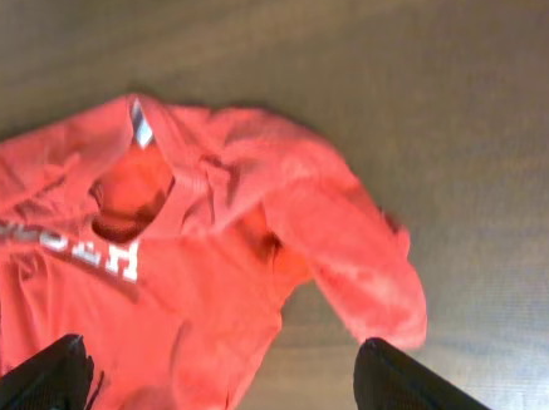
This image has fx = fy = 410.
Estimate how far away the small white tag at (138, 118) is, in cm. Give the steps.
True size: about 4.1 cm
Endpoints: (133, 104), (147, 144)
Size in pixels = sqrt((147 - 133)^2 + (144 - 104)^2) = 42 px
Distance from the camera = focal length * true size / size in pixels = 410 * 4.1 / 42 = 40.0 cm
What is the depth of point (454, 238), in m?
0.308
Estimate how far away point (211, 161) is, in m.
0.347
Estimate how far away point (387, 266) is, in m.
0.294
